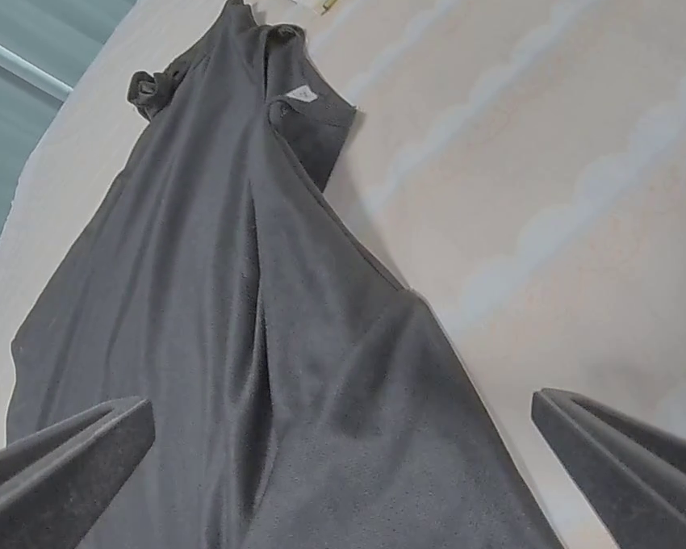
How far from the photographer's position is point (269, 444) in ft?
0.64

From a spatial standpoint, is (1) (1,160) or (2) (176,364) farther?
(1) (1,160)

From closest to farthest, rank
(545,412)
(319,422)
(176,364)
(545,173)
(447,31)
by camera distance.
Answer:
1. (545,412)
2. (545,173)
3. (319,422)
4. (447,31)
5. (176,364)

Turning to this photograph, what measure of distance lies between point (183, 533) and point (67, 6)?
1.74m

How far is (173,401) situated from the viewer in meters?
0.25

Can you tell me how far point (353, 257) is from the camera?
188 millimetres

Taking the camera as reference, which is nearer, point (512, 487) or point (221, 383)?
point (512, 487)

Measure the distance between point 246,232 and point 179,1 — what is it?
25.75 inches

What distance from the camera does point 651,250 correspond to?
123 mm

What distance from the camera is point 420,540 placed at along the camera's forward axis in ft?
0.47

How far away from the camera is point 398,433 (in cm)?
16.0

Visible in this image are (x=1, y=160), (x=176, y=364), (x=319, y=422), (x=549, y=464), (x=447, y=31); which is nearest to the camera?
(x=549, y=464)

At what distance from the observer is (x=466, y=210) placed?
17.3cm

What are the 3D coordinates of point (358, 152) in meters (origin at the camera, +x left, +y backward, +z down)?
(-0.009, -0.224, -0.067)

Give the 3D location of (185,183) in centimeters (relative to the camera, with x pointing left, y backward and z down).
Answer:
(13.3, -33.1, -7.3)

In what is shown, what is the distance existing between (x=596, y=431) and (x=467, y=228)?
0.356ft

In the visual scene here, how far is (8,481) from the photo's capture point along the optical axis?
0.181 feet

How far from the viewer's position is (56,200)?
0.69 meters

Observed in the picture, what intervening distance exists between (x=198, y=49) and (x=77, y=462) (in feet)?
1.55

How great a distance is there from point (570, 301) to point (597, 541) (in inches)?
3.20

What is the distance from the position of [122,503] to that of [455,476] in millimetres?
236

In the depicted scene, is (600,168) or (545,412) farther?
(600,168)

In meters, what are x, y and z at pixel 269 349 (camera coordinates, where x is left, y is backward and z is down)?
(0.035, -0.200, 0.036)
